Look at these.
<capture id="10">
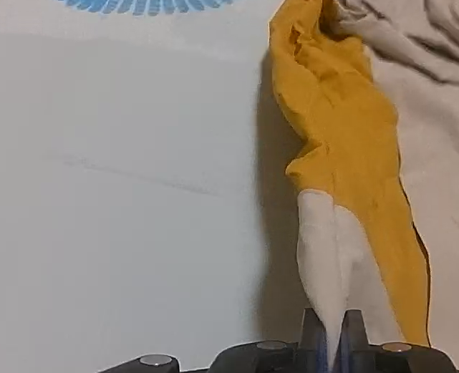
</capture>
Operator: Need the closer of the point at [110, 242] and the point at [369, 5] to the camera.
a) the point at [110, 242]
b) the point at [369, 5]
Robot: a
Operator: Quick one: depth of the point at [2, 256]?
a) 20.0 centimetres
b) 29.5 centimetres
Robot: b
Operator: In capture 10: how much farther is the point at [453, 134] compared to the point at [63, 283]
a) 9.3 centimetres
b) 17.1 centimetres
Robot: a
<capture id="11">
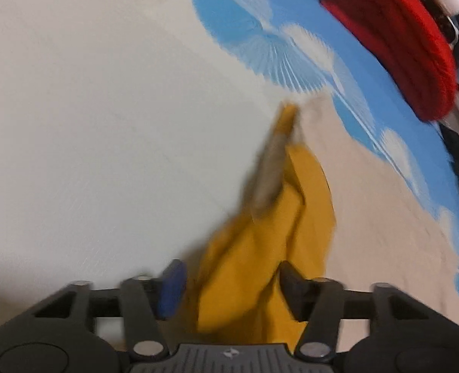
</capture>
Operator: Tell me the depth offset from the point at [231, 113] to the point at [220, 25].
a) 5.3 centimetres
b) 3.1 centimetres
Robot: a
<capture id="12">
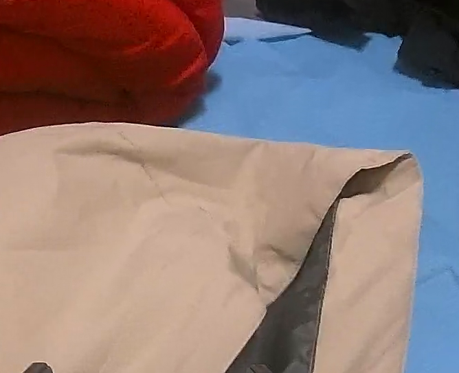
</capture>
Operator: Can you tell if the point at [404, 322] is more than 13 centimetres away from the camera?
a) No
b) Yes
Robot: b
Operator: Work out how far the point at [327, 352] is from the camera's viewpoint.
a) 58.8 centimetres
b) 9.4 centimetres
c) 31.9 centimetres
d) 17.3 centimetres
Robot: d
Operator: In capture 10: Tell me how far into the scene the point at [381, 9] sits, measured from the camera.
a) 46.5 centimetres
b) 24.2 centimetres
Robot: a
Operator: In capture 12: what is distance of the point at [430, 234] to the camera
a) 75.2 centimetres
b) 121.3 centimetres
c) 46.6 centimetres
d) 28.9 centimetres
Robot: d
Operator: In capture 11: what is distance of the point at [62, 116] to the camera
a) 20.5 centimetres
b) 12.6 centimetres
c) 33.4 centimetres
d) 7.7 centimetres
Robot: a
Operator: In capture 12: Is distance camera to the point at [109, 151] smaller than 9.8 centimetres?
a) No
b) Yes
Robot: a
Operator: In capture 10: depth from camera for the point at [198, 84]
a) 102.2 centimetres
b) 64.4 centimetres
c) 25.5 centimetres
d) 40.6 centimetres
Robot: d
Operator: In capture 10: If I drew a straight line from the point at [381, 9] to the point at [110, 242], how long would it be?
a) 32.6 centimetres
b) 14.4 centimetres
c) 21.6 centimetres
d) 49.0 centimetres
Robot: a
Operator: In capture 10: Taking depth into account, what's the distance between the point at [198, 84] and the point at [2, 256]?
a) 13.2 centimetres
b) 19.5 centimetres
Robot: b
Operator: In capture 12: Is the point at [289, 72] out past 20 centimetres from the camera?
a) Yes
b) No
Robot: a
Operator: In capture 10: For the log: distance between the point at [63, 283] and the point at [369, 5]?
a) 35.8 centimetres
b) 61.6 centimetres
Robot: a
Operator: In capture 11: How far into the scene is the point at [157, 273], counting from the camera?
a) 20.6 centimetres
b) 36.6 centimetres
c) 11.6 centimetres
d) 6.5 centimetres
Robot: a
